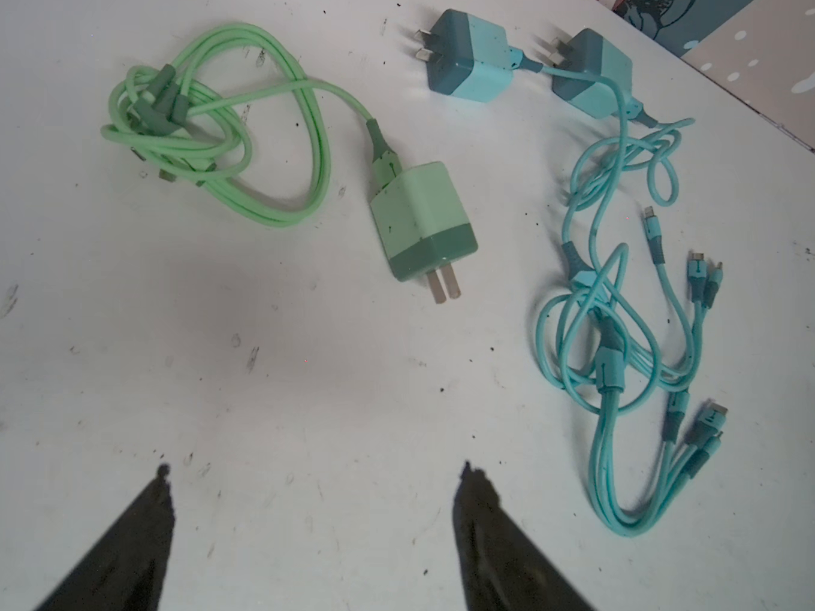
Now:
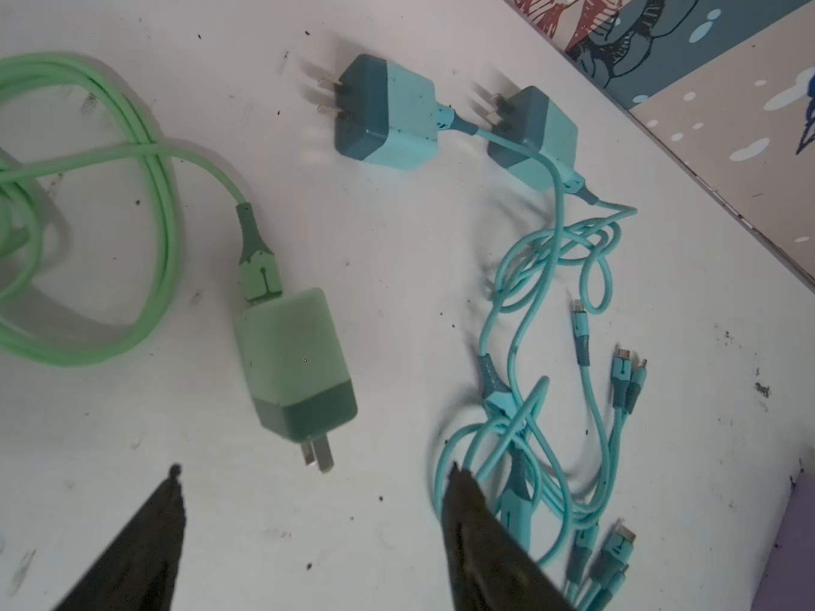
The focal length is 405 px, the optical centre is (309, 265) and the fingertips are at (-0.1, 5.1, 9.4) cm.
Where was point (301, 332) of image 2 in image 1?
[431, 186]
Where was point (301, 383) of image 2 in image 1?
[436, 221]
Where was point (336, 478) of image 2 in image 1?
[456, 328]
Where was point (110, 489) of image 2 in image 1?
[300, 314]
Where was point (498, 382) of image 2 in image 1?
[582, 263]
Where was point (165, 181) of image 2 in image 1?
[315, 106]
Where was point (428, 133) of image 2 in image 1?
[504, 65]
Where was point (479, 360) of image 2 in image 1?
[563, 249]
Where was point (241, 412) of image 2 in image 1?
[380, 271]
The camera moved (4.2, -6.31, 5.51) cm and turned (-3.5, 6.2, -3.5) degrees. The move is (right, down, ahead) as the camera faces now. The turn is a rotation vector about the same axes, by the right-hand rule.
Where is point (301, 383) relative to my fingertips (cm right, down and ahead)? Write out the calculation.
Same point in image 1: (436, 221)
Lens distortion: small
Without the rotation = (436, 221) rotated by (3.5, -6.2, 3.5) degrees = (393, 204)
Parallax in y = 204 − 383 = -179 px
Pixels from centre = 204 − 265 = -61 px
Depth = (focal length × move down − pixels from centre × move ahead) ÷ parallax = (405 × (-6.31) − (-61) × 5.51) ÷ (-179) = (-2555.55 − (-336.11)) ÷ (-179) = -2219.44 ÷ (-179) = 12.4 cm
Right of the camera ≈ -0.3 cm
Down from the camera ≈ 3.4 cm
Offset = (right, down, depth) − fingertips = (-0.3, 3.4, 12.4) − (-0.1, 5.1, 9.4) = (-0.2, -1.7, 3.0) cm
Would closing now pinch that exact spot? no
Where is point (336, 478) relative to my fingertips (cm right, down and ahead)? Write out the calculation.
Same point in image 1: (456, 328)
Lens distortion: small
Without the rotation = (456, 328) rotated by (3.5, -6.2, 3.5) degrees = (404, 308)
Parallax in y = 308 − 478 = -170 px
Pixels from centre = 308 − 265 = 43 px
Depth = (focal length × move down − pixels from centre × move ahead) ÷ parallax = (405 × (-6.31) − 43 × 5.51) ÷ (-170) = (-2555.55 − 236.93) ÷ (-170) = -2792.48 ÷ (-170) = 16.4 cm
Right of the camera ≈ 1.1 cm
Down from the camera ≈ 8.1 cm
Offset = (right, down, depth) − fingertips = (1.1, 8.1, 16.4) − (-0.1, 5.1, 9.4) = (1.2, 3.0, 7.0) cm
Would closing now pinch that exact spot? no
